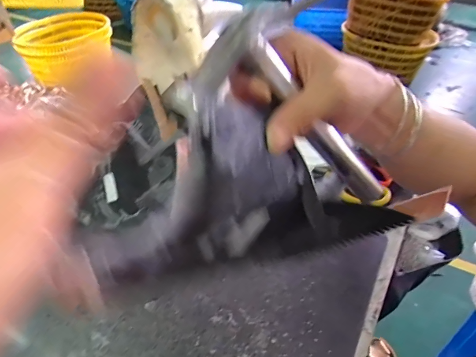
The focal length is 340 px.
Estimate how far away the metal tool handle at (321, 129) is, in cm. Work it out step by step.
Edges: (252, 47), (374, 200)
Physical span: about 14.2 cm
Span in pixels = sqrt((374 - 252)^2 + (200 - 47)^2) = 196 px
Depth = focal length * physical span / span in pixels = 340 * 14.2 / 196 = 24.6 cm
